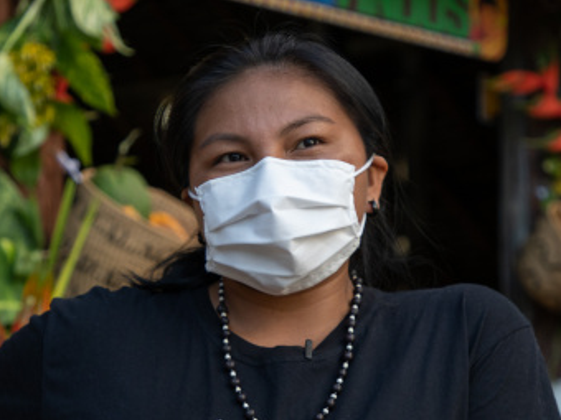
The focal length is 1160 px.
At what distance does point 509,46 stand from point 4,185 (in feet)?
5.37

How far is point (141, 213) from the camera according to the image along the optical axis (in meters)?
2.52

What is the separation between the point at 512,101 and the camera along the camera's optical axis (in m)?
3.26

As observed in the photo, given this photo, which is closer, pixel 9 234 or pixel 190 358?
pixel 190 358

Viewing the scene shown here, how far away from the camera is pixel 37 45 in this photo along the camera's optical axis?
7.67ft

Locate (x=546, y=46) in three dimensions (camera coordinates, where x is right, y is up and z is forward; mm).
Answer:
(750, 459, 3266)

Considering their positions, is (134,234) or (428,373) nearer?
(428,373)

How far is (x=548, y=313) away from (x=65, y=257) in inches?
56.2

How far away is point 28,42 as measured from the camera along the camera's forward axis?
2357 mm

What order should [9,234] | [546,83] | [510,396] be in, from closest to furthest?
[510,396]
[9,234]
[546,83]

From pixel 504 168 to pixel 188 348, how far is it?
6.63 ft

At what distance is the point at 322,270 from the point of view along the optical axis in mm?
1514

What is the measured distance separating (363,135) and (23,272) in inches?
37.1

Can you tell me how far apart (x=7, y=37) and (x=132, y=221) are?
17.3 inches

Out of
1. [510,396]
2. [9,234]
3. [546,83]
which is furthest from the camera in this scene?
[546,83]

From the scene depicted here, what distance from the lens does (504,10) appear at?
3.17m

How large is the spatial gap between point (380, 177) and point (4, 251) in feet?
3.07

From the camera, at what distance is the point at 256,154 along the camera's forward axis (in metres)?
1.49

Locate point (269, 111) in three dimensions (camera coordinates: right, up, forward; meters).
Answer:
(-0.01, 0.13, 1.48)

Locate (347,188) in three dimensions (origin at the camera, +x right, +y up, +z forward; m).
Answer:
(0.09, 0.03, 1.52)

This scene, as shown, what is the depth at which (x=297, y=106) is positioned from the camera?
4.89 ft

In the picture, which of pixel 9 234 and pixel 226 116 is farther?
pixel 9 234

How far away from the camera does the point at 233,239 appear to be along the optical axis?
4.88 feet
